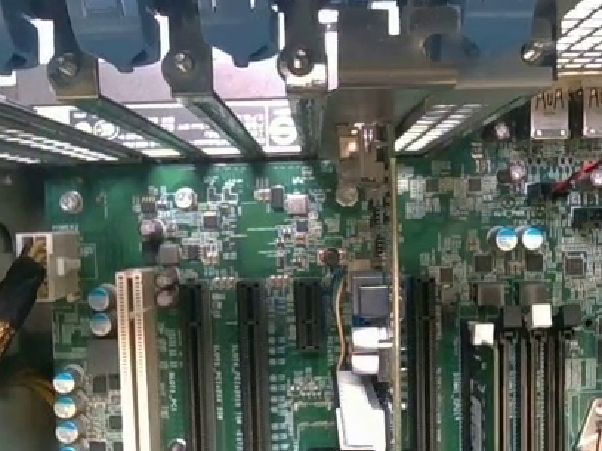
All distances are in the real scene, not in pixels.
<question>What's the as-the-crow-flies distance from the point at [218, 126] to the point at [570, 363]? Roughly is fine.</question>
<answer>16 centimetres</answer>
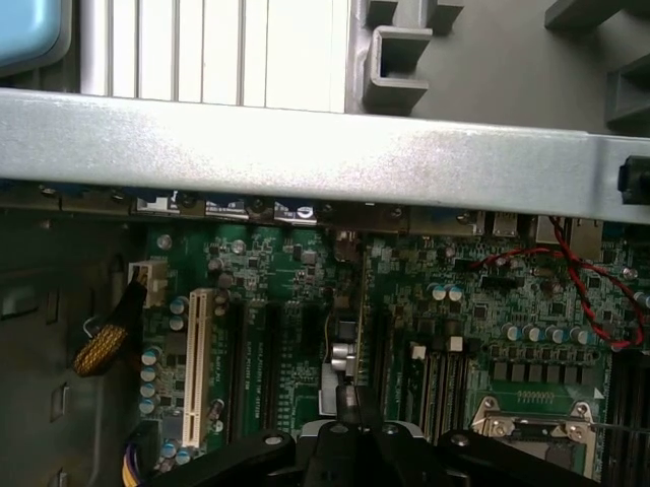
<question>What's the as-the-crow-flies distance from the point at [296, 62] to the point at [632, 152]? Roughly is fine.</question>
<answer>20 centimetres</answer>
